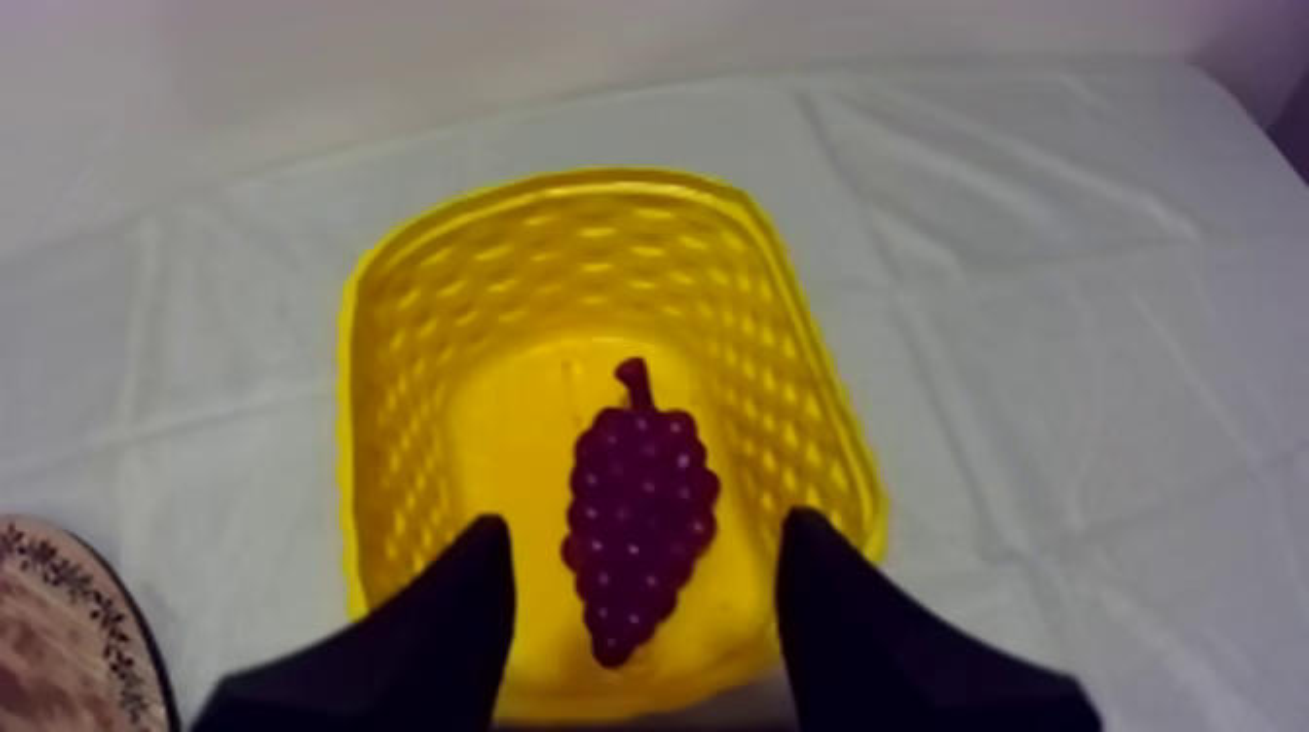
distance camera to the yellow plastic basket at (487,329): 37.3 cm
